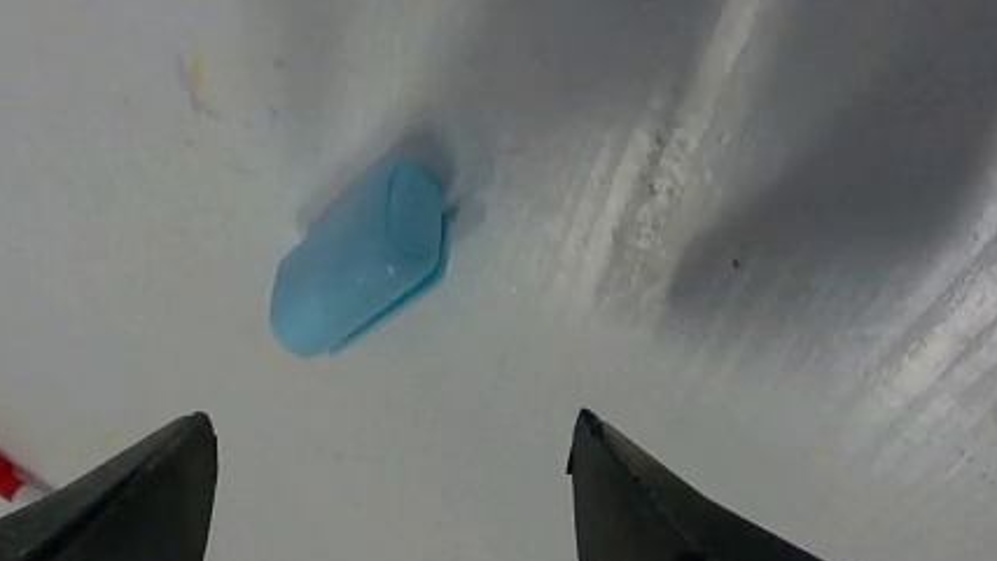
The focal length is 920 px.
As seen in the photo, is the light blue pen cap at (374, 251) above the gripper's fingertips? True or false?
True.
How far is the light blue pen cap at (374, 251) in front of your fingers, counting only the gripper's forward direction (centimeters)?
Roughly 2.7cm.
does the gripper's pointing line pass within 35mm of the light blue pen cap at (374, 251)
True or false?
True.
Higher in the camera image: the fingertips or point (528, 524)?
The fingertips.
